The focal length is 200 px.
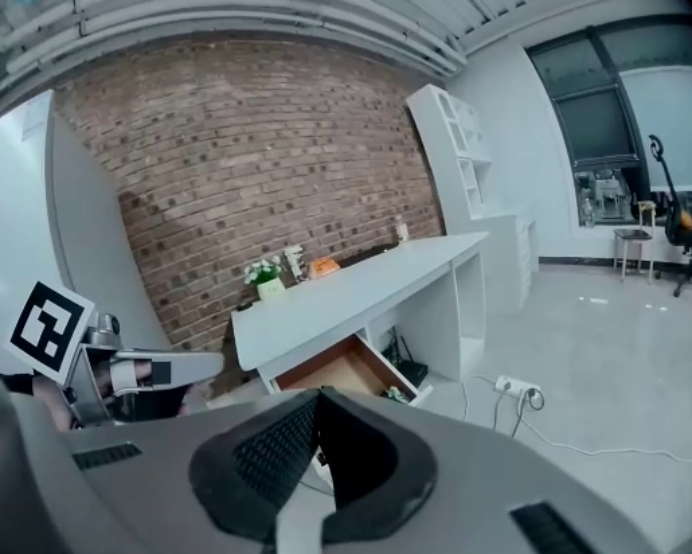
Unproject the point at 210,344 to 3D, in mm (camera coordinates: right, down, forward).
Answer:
(-633, 317, 791)

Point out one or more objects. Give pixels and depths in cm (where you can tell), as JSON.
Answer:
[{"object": "umbrella", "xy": [398, 397]}, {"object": "drawer", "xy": [340, 370], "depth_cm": 60.4}]

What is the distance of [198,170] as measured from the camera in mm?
735

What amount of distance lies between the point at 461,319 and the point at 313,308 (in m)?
1.031

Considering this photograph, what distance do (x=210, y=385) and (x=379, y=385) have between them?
0.825m

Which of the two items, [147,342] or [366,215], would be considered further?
[366,215]

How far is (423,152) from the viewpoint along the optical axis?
1611mm

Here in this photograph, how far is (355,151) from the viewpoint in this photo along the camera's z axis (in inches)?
47.96

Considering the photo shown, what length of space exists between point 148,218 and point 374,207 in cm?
125.1

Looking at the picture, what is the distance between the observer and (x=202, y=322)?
77.3cm

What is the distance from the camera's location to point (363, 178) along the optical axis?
1.254 meters

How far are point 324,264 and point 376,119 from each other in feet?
3.965

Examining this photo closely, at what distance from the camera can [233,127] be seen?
803mm

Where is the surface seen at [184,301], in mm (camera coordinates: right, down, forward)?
(-714, 104, 730)

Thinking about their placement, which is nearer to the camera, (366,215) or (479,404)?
(479,404)

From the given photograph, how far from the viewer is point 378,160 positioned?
4.347 feet

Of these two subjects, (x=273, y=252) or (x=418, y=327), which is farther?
(x=418, y=327)

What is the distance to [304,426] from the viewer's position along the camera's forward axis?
0.278 ft
